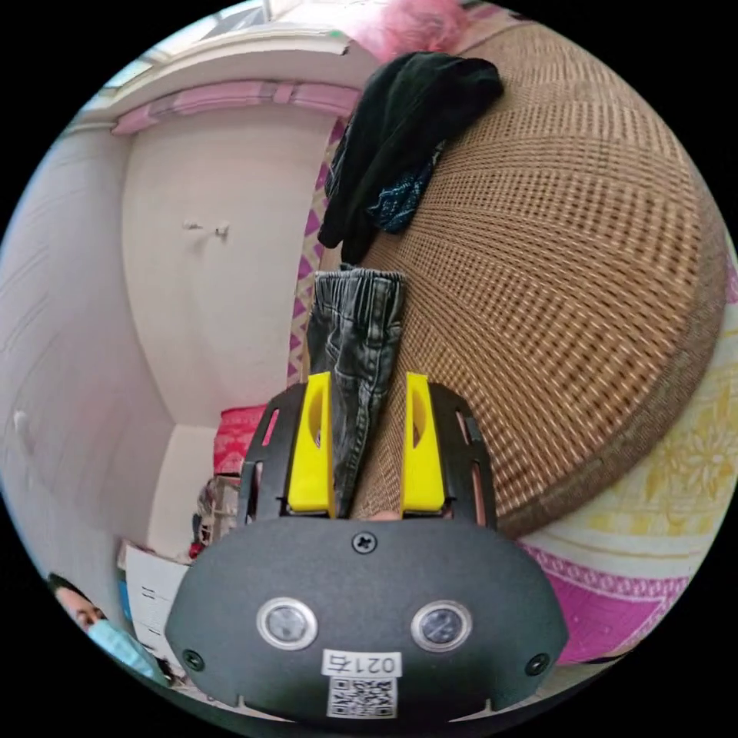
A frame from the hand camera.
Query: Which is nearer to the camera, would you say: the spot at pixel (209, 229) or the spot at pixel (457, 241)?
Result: spot at pixel (457, 241)
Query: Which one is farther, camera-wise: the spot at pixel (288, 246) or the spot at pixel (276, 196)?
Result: spot at pixel (288, 246)
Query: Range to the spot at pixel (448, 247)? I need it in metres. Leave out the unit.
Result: 0.18
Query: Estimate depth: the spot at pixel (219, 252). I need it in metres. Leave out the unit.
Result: 1.39
